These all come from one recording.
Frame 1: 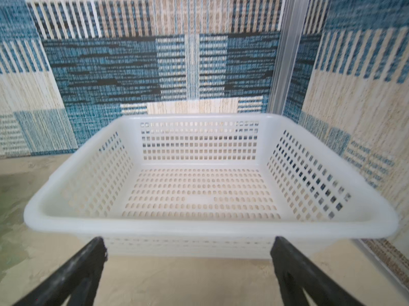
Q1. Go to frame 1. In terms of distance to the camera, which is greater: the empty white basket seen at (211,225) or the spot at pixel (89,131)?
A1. The spot at pixel (89,131).

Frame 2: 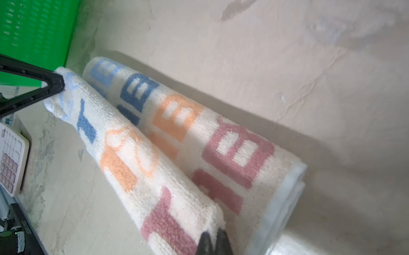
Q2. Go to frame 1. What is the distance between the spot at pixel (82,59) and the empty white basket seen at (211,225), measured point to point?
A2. ~465 mm.

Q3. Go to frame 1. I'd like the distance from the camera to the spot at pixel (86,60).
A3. ~386 mm.

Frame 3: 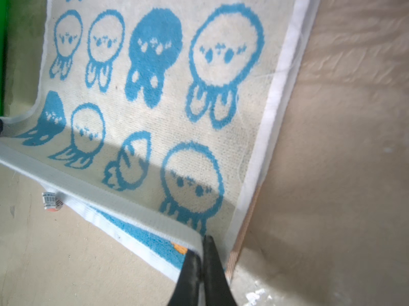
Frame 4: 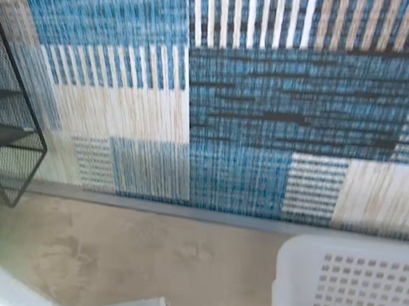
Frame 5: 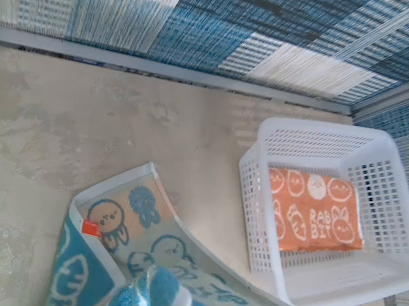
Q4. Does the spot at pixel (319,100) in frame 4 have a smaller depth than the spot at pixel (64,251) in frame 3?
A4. No.

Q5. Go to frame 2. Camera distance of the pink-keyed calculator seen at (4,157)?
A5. ~446 mm.

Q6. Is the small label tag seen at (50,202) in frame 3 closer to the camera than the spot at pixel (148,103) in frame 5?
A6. Yes.

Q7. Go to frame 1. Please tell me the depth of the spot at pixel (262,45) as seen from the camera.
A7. ~431 mm.

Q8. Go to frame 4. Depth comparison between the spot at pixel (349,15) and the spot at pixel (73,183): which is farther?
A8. The spot at pixel (73,183).

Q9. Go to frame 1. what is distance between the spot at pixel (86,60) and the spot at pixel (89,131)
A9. ~175 mm.

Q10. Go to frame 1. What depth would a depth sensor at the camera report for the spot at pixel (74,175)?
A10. ~208 mm.

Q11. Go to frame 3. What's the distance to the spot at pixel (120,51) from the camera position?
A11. ~145 mm.

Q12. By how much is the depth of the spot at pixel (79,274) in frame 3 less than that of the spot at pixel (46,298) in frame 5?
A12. 190 mm.

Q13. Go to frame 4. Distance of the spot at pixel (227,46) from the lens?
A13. ~488 mm.

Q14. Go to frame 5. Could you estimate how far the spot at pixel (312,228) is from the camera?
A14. ~606 mm.

